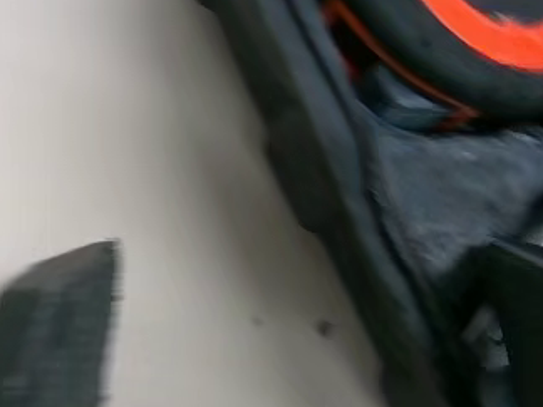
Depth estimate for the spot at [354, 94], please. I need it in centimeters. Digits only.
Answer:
11
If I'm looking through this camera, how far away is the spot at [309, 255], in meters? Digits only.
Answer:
0.12
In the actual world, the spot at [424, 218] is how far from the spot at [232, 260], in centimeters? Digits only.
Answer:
3
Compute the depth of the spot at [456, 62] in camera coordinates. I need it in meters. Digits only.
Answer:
0.10
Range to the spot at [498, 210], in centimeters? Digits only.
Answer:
11
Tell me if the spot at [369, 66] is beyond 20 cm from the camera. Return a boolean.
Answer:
False
